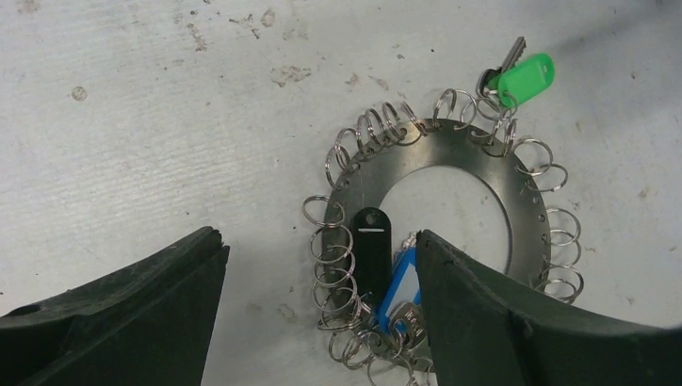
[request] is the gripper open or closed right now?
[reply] it's open, with a clear gap between the two fingers.
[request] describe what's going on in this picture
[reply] a flat metal ring with lots of small wire loops around its edge is lying on a scuffed, pale surface. a few colourful tags are with it, including a green one with a key. two dark gripper fingers reach in from the bottom of the view.
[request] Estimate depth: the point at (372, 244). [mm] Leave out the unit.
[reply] 214
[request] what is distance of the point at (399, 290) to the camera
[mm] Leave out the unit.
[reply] 215
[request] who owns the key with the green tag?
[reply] can't tell from the photo
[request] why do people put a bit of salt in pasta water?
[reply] it seasons the pasta while it cooks, so it tastes better.
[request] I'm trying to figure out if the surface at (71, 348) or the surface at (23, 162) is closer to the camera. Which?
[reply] surface at (71, 348)
